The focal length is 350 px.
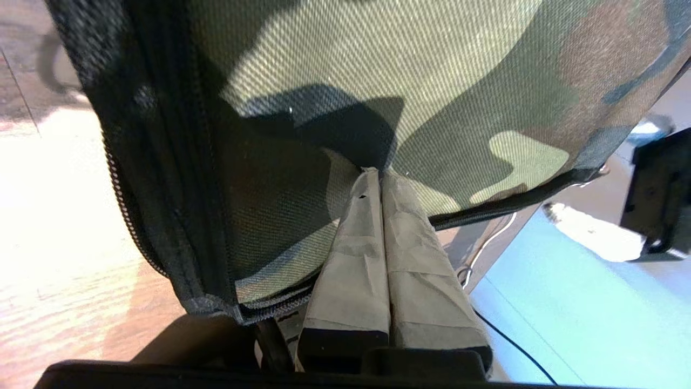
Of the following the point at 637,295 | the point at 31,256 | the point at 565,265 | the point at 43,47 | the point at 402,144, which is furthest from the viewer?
the point at 565,265

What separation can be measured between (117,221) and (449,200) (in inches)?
10.62

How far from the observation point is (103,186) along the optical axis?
27.0 centimetres

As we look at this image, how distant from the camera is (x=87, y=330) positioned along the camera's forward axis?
35.2 centimetres

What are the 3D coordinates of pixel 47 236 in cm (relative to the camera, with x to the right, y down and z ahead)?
(-23.1, 2.8, 26.9)

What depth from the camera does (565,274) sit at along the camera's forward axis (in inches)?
32.82

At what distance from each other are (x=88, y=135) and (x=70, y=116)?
17mm

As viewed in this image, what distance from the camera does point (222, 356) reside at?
435 mm

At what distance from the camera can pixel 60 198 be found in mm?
257

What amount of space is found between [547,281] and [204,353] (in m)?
0.793

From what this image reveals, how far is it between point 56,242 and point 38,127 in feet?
0.332

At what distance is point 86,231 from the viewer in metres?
0.283

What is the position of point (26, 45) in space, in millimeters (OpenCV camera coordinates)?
(-180, -87, 197)

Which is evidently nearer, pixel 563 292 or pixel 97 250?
pixel 97 250

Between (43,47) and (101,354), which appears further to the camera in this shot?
(101,354)

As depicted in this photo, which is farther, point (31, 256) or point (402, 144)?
point (31, 256)

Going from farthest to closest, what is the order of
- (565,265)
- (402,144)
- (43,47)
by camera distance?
(565,265), (43,47), (402,144)

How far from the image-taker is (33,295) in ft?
0.959

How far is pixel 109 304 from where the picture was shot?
0.346m

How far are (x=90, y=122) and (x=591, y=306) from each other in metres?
0.970

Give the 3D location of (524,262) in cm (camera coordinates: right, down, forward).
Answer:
(45.8, 16.0, 89.1)

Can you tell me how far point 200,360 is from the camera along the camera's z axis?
44.0cm
